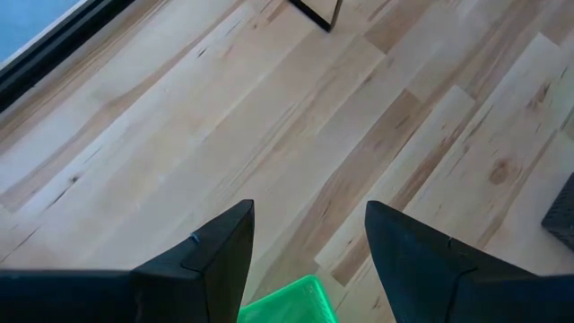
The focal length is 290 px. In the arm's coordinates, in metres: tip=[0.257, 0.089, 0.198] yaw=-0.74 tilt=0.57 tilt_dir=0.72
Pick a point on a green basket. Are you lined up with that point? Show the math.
Green basket: pixel (298, 304)
Spot straight below the gripper: (284, 222)
Offset right in the picture ≈ 0.015 m
Offset up in the picture ≈ -0.085 m
Picture right, in the arm's axes = (cos(yaw), sin(yaw)) = (cos(-0.74), sin(-0.74)) = (0.738, -0.674)
Picture up, in the arm's axes = (-sin(yaw), cos(yaw)) = (0.674, 0.738)
Move = offset right * picture right + offset up * picture up = 0.015 * (0.738, -0.674) + (-0.085) * (0.674, 0.738) = (-0.046, -0.073) m
Goal = tip + move = (0.257, 0.089) + (-0.046, -0.073) = (0.211, 0.016) m
Distance to move = sqrt((-0.046)^2 + (-0.073)^2) = 0.086 m
Lined up (within 0.02 m)? 0.086 >= 0.02, so no
